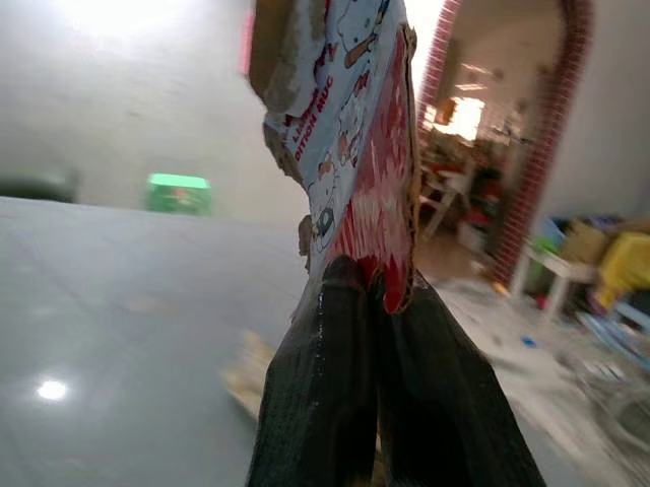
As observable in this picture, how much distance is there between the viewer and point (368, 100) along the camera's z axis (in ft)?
0.36

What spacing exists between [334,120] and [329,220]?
1.41 inches

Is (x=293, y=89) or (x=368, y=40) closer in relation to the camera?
(x=368, y=40)

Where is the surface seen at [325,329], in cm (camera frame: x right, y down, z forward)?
(0.0, 1.5, 6.5)

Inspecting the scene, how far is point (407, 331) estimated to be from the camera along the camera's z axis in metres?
0.07

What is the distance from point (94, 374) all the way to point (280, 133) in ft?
0.88

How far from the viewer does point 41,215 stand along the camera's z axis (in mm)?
787

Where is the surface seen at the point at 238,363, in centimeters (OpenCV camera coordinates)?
(-7.7, 11.1, 36.1)

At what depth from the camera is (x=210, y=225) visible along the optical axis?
32.74 inches

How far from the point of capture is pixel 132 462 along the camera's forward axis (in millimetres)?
253

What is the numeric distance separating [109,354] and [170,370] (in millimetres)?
59

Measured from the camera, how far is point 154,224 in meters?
0.81

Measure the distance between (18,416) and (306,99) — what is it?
0.941 ft

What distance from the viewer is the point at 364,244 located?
0.320ft

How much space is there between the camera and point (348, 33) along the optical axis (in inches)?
5.16

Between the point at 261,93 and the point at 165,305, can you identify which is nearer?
the point at 261,93

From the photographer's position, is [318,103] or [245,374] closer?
[318,103]

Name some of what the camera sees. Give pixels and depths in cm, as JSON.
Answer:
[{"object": "carton", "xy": [350, 133], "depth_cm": 12.6}]
